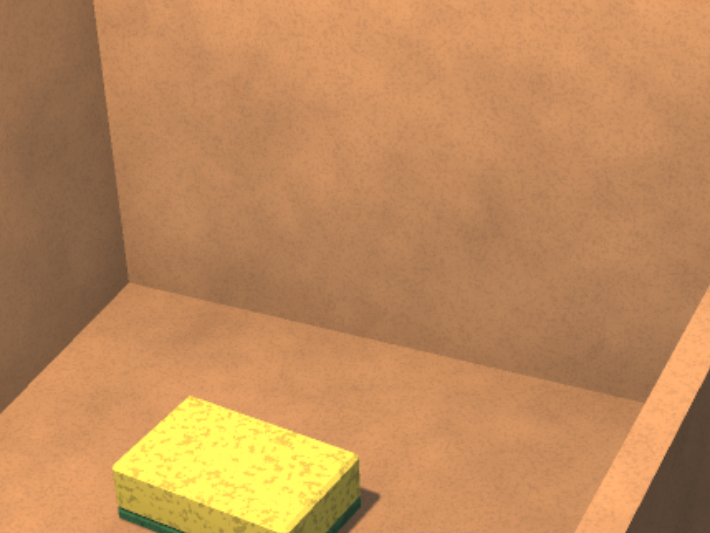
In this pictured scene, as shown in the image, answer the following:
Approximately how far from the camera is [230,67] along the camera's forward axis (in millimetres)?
964

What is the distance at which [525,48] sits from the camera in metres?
0.886

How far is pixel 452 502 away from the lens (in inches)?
35.63

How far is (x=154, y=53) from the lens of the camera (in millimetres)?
980

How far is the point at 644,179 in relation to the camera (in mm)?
895

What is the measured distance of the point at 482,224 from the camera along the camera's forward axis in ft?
3.109

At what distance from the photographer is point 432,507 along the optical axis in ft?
2.962
